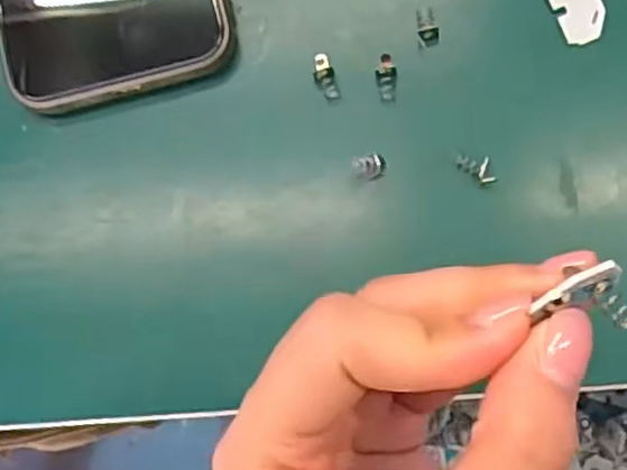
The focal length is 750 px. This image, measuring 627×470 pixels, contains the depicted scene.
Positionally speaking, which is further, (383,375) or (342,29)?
(342,29)

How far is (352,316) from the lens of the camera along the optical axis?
151 mm

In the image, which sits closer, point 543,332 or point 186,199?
point 543,332

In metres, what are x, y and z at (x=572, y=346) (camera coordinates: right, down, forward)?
(0.052, 0.022, 0.148)

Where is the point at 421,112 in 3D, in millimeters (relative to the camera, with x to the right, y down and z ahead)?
(37, -42, 258)

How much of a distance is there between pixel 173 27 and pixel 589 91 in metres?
0.143

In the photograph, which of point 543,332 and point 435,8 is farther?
point 435,8

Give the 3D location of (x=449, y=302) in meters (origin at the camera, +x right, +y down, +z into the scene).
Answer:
(0.029, 0.015, 0.161)

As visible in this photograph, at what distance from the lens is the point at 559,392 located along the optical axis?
144mm

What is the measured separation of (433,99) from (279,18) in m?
0.062

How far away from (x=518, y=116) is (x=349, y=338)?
0.455 ft

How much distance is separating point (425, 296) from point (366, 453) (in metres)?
0.046

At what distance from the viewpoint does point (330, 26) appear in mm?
265

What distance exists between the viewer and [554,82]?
25.4cm

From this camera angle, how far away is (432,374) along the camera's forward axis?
0.145m

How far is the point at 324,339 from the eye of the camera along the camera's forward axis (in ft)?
0.492

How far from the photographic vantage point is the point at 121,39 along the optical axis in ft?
0.855

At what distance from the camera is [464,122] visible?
0.841 feet

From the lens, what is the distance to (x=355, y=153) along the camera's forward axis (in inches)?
10.20

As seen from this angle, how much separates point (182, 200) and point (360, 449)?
12.1 cm

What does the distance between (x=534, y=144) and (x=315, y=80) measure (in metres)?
0.078
